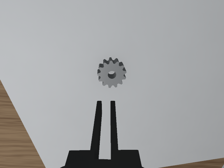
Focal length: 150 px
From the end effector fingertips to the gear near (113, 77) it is 8.2 centimeters.
